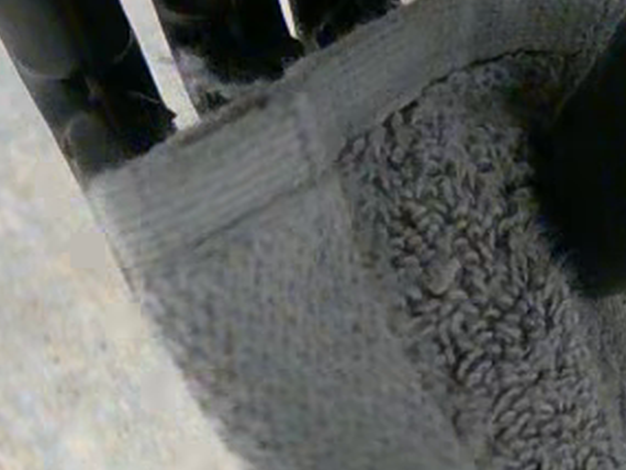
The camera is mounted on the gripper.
<question>Is distance camera to the spot at column 25, row 240 smaller than 10 inches? Return a boolean.</question>
<answer>False</answer>
<question>What distance separates the spot at column 58, row 293 from the camera? Reply in plain English.</question>
<answer>The spot at column 58, row 293 lies at roughly 24.0 inches from the camera.</answer>
<question>I want to know how far the spot at column 80, row 275 is from the camera. Reply in plain English.</question>
<answer>As far as I can tell, the spot at column 80, row 275 is 24.1 inches from the camera.</answer>
